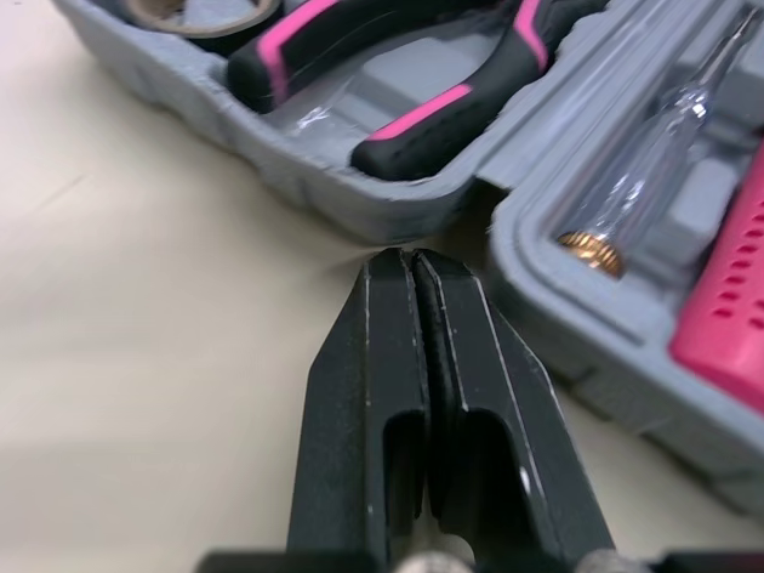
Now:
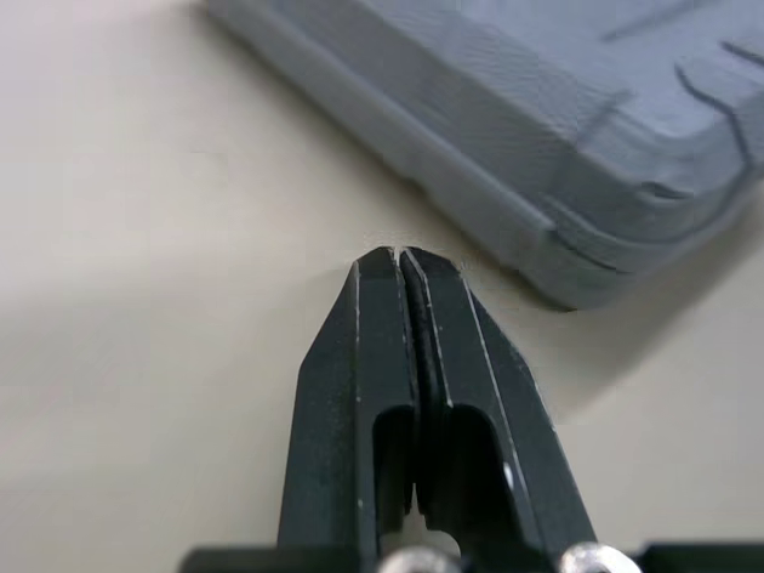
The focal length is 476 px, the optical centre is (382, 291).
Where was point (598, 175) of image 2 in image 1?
moved
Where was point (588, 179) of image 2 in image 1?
moved
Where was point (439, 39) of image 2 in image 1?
moved
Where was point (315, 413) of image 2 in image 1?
on the gripper
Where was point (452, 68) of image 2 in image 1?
moved
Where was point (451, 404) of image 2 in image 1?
on the gripper
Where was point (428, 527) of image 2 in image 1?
on the gripper
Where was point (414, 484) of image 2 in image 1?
on the gripper
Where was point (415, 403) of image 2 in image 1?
on the gripper
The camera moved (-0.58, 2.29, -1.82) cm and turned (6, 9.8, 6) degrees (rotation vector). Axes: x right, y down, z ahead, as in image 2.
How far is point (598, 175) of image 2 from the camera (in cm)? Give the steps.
In image 1: it moved, so can't triangulate
Depth by eye ~ 7.6 cm
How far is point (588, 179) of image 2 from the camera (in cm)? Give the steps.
In image 1: it moved, so can't triangulate
Depth by eye ~ 7.8 cm
